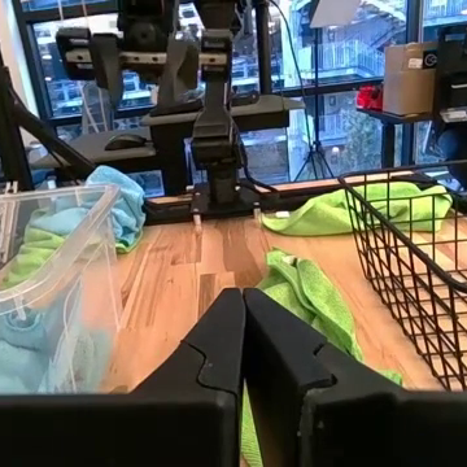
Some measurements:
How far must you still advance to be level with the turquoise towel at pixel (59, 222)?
Approx. 30.1 cm.
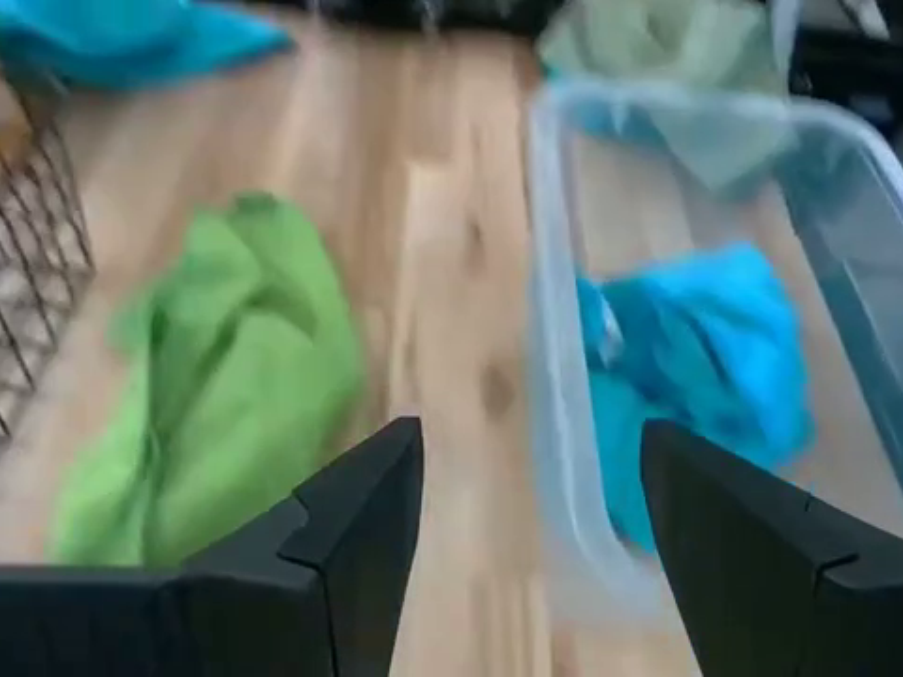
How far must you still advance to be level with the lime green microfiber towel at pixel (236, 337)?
Approx. 21.8 cm.
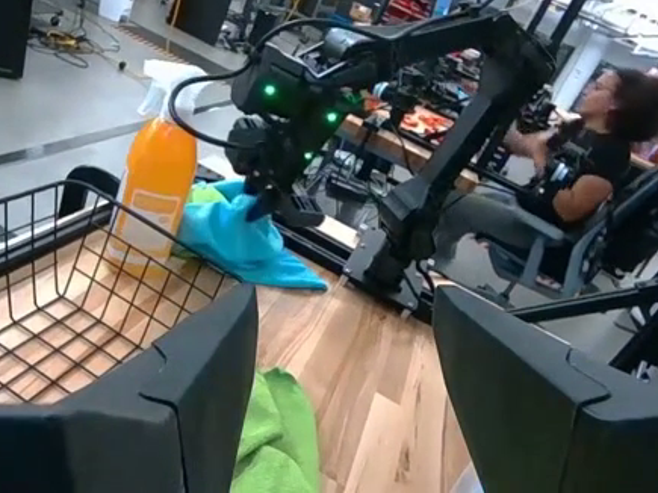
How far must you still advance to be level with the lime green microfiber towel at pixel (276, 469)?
Approx. 20.6 cm.
